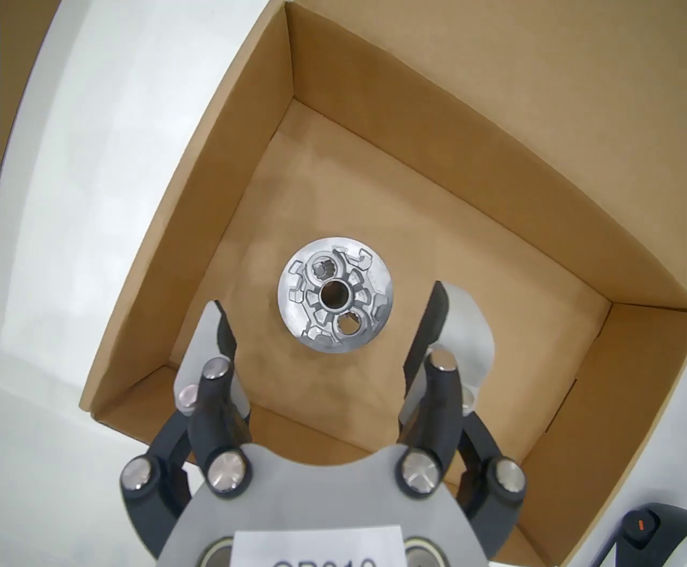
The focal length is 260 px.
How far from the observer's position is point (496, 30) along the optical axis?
0.099 metres

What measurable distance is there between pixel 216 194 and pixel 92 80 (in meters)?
0.142

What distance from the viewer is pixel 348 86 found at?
133 mm

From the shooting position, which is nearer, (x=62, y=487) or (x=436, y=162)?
(x=436, y=162)

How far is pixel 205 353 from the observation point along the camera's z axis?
0.093 metres

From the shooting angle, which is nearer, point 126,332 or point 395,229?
point 126,332

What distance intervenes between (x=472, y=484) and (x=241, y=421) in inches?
2.80

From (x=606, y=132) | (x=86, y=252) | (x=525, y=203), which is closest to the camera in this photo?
(x=606, y=132)

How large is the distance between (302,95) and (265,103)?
3.6 centimetres

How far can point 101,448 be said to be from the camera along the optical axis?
0.616ft

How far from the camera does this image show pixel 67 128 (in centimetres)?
16.4

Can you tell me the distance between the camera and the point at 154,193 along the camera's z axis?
0.174 meters

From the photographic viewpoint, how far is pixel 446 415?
68mm

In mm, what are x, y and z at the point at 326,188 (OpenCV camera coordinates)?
(-6, -66, 178)

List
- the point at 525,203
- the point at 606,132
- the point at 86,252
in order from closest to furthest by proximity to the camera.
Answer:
the point at 606,132 < the point at 525,203 < the point at 86,252

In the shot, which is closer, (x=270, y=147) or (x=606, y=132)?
(x=606, y=132)

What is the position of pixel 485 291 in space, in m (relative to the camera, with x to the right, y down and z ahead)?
(0.117, 0.006, 0.196)

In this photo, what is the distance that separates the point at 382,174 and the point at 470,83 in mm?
78

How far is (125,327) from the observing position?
0.114 meters

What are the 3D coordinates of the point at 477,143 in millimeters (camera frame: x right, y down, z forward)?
(74, -72, 127)

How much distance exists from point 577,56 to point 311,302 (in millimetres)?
171

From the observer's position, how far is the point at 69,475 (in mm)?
187

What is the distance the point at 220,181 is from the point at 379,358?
0.510 ft
